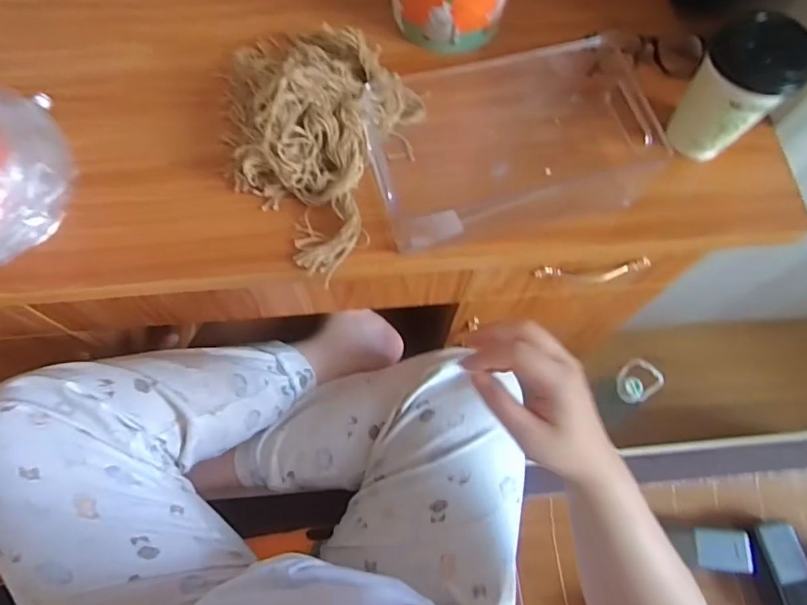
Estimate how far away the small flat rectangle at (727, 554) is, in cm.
69.8
